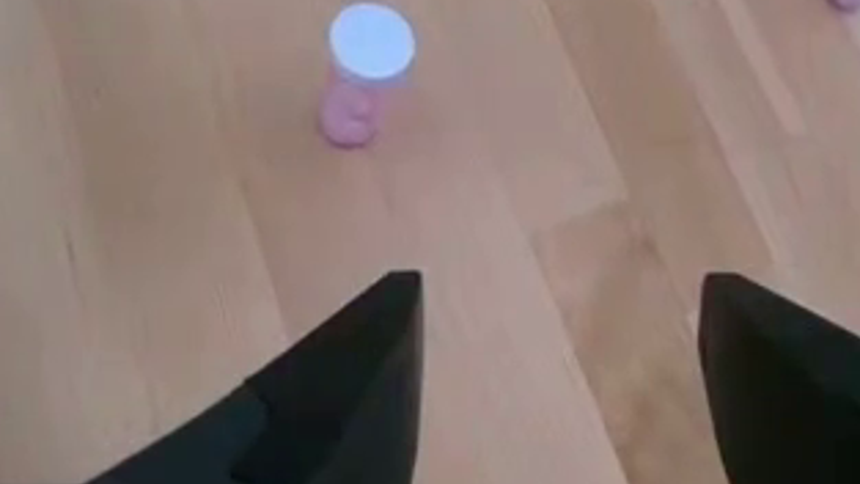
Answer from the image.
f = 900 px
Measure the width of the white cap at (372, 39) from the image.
2.5 centimetres.
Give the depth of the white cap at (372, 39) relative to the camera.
27.4 centimetres.
